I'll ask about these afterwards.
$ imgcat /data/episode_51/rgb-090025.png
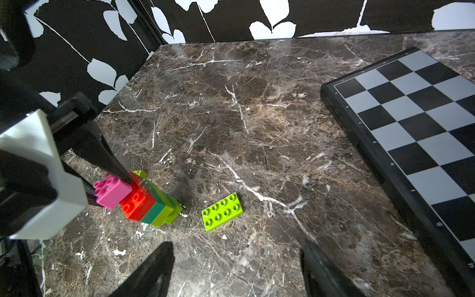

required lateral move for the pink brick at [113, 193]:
left
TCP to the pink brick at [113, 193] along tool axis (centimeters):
9.2
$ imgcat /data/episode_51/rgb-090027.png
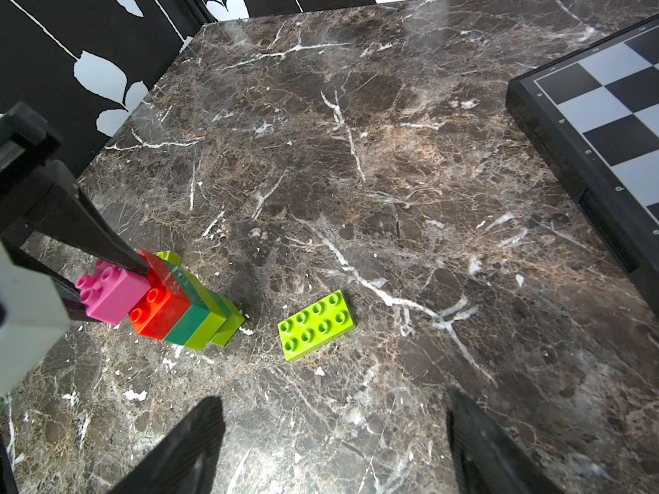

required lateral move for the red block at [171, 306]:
left
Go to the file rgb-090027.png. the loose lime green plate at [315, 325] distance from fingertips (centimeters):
15.2
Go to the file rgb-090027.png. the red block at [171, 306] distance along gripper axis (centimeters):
9.9
